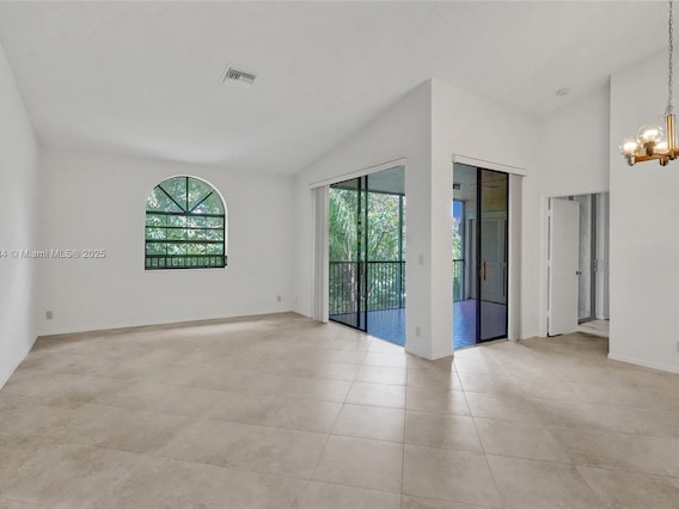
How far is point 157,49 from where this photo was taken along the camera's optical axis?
296cm

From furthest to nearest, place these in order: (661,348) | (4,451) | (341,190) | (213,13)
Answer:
(341,190), (661,348), (213,13), (4,451)

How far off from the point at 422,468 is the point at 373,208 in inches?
164

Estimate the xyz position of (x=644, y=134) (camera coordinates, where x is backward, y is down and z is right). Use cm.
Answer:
(-250, -84, 213)

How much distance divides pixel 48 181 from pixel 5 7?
2799 millimetres

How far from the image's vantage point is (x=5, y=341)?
3031mm

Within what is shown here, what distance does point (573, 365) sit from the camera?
376 cm

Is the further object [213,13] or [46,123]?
[46,123]

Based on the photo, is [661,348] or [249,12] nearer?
[249,12]

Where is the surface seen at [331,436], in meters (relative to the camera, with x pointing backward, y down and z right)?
(-2.25, 1.16, -0.05)

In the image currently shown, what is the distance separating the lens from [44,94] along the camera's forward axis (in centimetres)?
346

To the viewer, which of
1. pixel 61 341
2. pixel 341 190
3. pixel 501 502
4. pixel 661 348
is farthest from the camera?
pixel 341 190

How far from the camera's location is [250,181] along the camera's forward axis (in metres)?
6.12

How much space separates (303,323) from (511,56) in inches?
171

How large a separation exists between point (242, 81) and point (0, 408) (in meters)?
3.37

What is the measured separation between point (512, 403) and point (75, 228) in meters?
5.53

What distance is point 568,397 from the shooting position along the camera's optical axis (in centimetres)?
292

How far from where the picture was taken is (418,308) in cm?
396

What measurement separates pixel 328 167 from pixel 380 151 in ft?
4.14

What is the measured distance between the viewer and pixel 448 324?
398cm

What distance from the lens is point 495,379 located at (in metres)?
3.30

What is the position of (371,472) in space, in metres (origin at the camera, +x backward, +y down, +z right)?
(-1.89, 1.16, 0.17)

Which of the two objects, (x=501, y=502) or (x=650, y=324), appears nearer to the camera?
(x=501, y=502)
